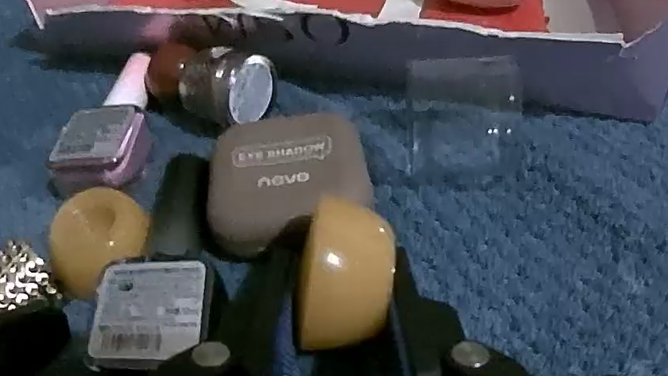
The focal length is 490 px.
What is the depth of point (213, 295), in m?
0.112
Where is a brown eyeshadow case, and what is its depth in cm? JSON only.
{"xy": [271, 170], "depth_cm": 14.3}
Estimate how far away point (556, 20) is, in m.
0.231
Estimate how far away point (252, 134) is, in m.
0.155
